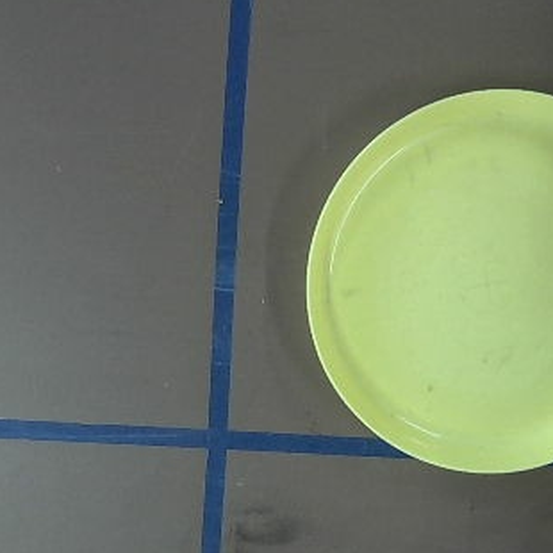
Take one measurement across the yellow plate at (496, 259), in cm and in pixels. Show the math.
Physical size ≈ 18.6 cm
Edge pixels: (495, 91), (495, 471)
Size in the image = 471 - 91 = 380 px
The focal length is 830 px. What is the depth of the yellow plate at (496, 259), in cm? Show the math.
Distance from the camera = focal length * physical size / size in the image = 830 * 18.6 / 380 = 40.6 cm
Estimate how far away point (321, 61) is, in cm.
39.9
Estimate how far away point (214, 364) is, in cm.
41.8
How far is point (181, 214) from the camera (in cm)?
40.7
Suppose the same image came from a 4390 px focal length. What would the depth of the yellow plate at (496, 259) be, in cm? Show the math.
Distance from the camera = focal length * physical size / size in the image = 4390 * 18.6 / 380 = 214.9 cm
